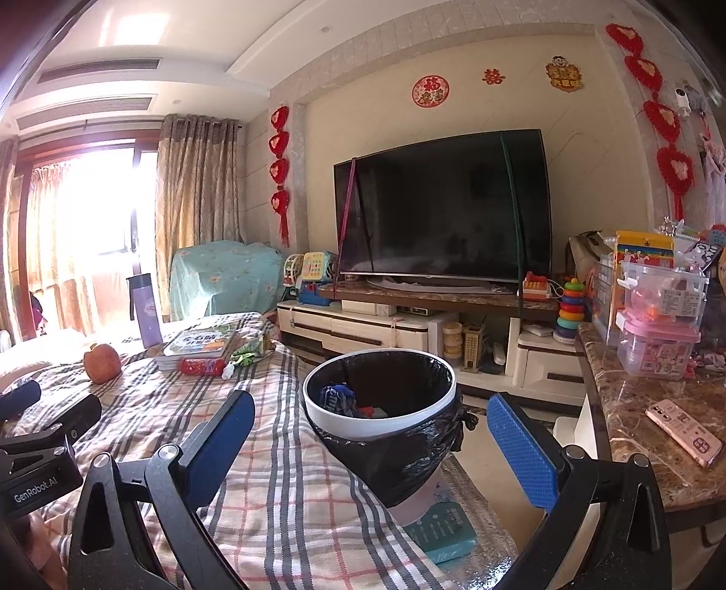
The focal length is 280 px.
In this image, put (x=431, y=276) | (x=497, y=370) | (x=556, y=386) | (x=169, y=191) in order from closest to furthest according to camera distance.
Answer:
(x=556, y=386), (x=497, y=370), (x=431, y=276), (x=169, y=191)

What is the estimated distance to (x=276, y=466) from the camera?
23.3 cm

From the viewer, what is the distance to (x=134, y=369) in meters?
0.416

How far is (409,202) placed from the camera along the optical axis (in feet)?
4.389

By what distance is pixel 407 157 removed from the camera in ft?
4.167

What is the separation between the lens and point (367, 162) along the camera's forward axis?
1419 millimetres

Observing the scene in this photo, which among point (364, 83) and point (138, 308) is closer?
point (138, 308)

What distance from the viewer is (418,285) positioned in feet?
4.621

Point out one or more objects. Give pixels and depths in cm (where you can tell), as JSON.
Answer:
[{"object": "marble counter", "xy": [644, 422]}, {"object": "black liner", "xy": [379, 400], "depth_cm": 45.9}]

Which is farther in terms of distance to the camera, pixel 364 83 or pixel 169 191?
pixel 169 191

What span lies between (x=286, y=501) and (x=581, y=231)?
1.460m

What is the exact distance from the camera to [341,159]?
177.8cm

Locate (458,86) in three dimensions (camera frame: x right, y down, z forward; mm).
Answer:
(520, -1306, 1167)

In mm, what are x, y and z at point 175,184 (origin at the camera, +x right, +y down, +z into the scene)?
(-1806, -1197, 1948)

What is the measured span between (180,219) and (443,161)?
2.324 m

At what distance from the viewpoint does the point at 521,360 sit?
3.163 feet

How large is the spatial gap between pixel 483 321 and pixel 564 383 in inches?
21.04

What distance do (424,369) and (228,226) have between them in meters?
2.788
